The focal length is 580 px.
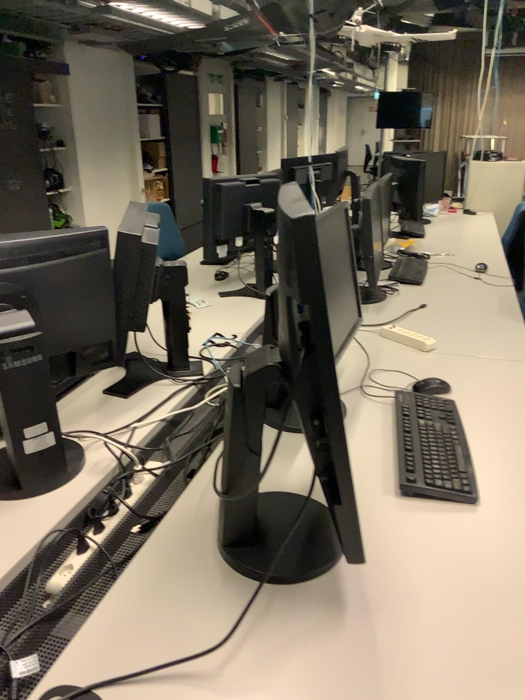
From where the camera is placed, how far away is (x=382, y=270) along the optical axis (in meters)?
2.84

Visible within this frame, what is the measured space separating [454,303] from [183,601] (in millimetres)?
1901

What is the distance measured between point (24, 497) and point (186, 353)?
2.42 feet

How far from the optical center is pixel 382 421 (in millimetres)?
1551

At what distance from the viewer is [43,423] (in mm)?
1287

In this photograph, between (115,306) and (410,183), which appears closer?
(115,306)

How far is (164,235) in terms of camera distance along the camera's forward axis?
173cm

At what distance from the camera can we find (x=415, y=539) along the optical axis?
110 centimetres

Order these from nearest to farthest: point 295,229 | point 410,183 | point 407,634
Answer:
point 295,229, point 407,634, point 410,183

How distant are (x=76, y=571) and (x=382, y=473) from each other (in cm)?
68

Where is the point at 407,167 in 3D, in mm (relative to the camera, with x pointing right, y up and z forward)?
(963, 1157, 3826)

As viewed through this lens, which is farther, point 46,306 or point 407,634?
point 46,306

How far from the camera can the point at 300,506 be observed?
1.12 meters

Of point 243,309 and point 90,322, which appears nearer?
point 90,322

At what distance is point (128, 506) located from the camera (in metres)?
1.27

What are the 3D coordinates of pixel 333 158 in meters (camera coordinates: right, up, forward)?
(0.47, 1.20, 3.79)

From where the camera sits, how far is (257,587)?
989 mm

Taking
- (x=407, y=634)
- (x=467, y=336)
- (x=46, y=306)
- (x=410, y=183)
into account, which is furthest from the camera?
(x=410, y=183)

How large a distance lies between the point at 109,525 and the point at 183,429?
41 centimetres

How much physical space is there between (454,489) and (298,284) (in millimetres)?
694

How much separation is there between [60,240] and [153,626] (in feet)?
2.71

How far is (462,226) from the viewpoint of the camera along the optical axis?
4.07m

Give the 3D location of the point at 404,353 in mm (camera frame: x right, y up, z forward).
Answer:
(488, -35, 1975)
